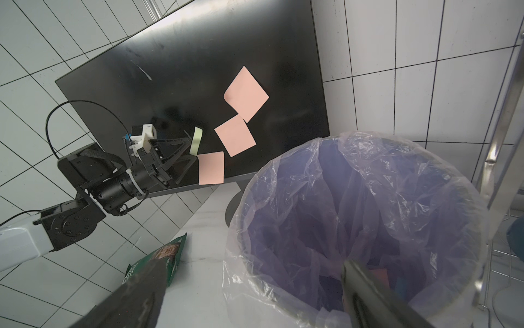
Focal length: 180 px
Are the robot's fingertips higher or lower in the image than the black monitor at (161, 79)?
In the image, the robot's fingertips appear lower than the black monitor at (161, 79).

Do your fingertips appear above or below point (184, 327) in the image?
The fingertips appear above point (184, 327) in the image.

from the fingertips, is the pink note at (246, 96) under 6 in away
no

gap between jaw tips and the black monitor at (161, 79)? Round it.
About 44 cm straight-line.

